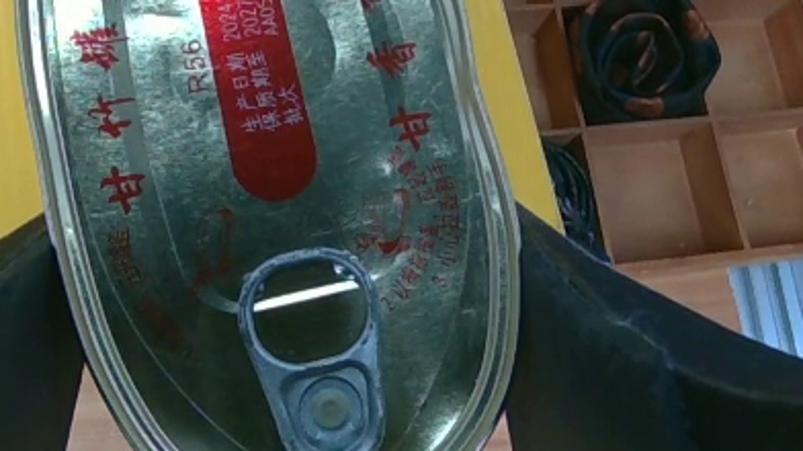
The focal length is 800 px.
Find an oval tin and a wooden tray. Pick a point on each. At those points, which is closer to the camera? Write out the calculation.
Oval tin: pixel (250, 78), depth ≈ 12.8 cm
Wooden tray: pixel (756, 179), depth ≈ 52.8 cm
Depths: 12.8 < 52.8
Closer to the camera: oval tin
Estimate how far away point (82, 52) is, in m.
0.127
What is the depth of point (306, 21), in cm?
13.1
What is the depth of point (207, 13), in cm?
13.1
